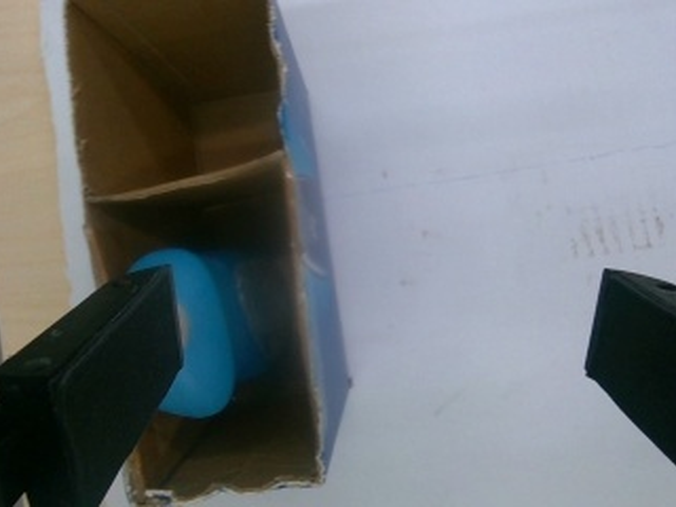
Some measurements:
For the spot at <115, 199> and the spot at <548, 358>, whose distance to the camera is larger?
the spot at <548, 358>
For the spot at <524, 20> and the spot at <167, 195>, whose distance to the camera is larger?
the spot at <524, 20>
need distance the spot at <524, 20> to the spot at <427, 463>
about 14 inches
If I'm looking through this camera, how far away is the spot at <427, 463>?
about 14 inches
